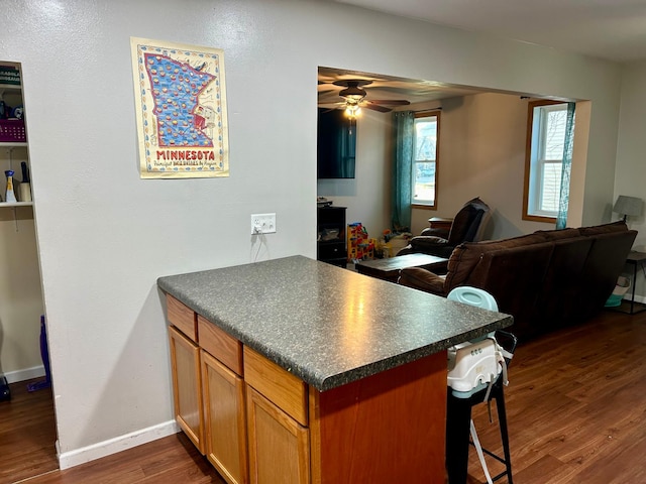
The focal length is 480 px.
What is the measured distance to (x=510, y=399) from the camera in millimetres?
2936

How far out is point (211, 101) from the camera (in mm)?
2430

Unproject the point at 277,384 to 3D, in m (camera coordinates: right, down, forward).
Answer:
(-0.15, 0.46, 1.55)

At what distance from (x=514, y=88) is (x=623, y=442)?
104 inches

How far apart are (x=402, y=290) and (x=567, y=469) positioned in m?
1.20

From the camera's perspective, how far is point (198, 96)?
7.84 ft

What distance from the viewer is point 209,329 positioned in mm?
1976

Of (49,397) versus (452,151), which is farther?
(452,151)

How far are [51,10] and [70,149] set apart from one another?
0.58 metres

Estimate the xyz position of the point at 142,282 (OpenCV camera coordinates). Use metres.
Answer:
(-0.91, 0.21, 2.41)

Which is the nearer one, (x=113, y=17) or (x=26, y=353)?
(x=113, y=17)

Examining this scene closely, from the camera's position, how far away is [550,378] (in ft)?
10.5

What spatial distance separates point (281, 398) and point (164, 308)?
1.19 metres

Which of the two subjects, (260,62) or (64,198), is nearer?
(64,198)

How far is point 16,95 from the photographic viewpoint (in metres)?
3.04

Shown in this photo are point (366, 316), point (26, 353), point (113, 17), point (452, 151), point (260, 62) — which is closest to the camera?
point (366, 316)

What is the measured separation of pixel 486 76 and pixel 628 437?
100 inches

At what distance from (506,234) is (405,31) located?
3864 millimetres

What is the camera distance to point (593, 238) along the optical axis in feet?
12.3

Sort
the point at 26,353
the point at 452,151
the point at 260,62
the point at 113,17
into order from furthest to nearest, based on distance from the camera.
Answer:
the point at 452,151
the point at 26,353
the point at 260,62
the point at 113,17

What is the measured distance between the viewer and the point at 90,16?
211 cm

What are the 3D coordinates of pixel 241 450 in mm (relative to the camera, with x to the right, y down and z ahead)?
(-314, 806, 1848)

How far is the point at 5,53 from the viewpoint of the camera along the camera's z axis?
1967 millimetres
